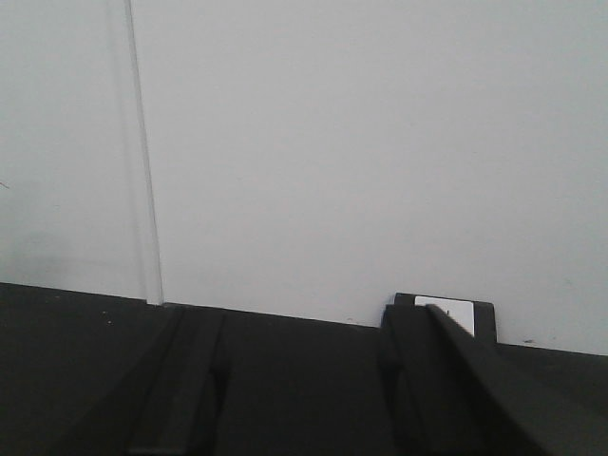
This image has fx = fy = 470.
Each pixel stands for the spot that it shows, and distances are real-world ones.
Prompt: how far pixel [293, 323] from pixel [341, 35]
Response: Approx. 46.4 cm

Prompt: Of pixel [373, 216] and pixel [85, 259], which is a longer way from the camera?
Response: Pixel [85, 259]

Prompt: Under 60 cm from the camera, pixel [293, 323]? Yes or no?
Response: No

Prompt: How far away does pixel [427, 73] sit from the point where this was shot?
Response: Approx. 65.4 cm

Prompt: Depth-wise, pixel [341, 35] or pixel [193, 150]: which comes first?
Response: Pixel [341, 35]

